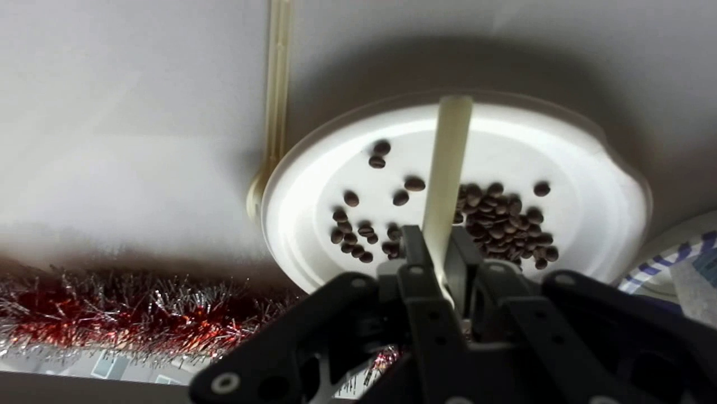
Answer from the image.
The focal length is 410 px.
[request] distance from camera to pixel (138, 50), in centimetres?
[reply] 19.0 centimetres.
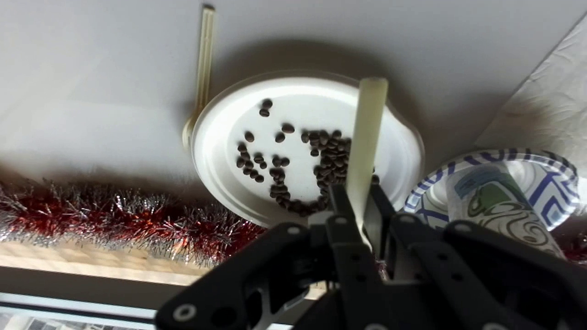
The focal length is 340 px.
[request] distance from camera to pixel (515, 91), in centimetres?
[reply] 25.9 centimetres.
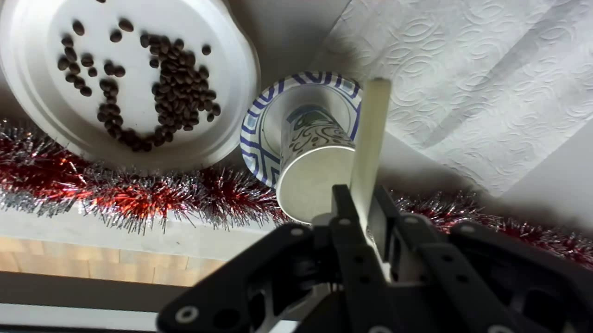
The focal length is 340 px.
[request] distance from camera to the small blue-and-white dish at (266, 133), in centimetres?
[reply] 37.6 centimetres.
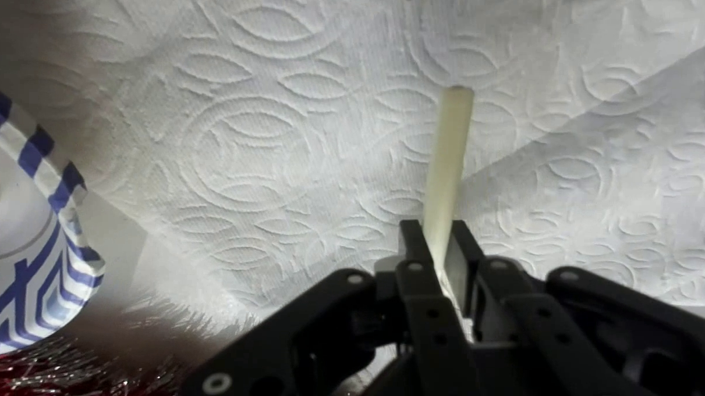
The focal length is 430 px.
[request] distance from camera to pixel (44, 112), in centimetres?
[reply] 15.3 centimetres.
